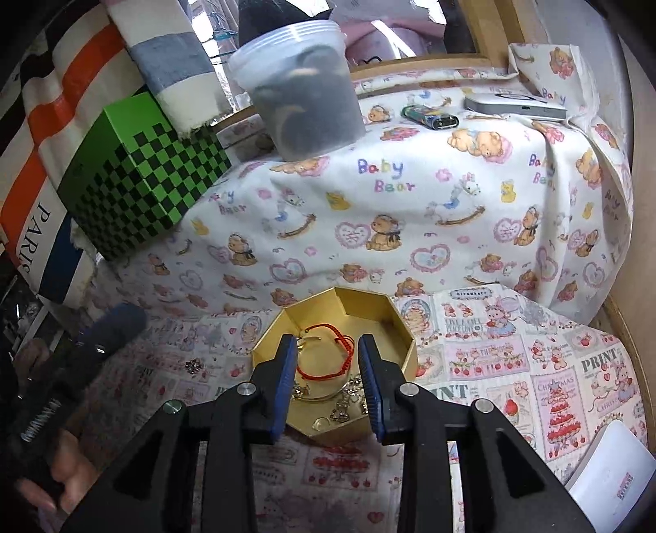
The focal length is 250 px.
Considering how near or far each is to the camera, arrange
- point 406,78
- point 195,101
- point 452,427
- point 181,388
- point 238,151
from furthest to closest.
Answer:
1. point 238,151
2. point 181,388
3. point 406,78
4. point 195,101
5. point 452,427

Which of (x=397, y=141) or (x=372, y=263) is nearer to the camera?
(x=397, y=141)

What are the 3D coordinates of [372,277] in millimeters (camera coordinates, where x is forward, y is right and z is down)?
(229, 41, 1)

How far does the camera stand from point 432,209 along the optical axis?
0.546ft

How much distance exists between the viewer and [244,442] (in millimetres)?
55

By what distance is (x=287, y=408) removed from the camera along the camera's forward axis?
77 millimetres

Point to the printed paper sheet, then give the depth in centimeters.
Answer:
(533, 369), 13.8 centimeters

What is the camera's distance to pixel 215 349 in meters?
0.262

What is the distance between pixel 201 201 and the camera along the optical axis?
0.680 feet

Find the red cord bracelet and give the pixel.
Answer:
(324,351)

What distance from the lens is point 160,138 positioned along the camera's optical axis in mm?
167

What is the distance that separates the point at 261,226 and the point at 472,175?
0.169 meters

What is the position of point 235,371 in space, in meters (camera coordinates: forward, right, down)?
(0.231, -0.094, 0.096)

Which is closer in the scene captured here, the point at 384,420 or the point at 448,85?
the point at 384,420

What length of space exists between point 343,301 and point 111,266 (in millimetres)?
353

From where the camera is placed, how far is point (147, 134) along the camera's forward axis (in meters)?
0.151

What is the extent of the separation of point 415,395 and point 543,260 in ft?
0.658

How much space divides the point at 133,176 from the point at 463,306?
310 mm

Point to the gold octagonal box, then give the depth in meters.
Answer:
[381, 304], 0.203 meters

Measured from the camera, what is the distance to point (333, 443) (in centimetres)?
14.5
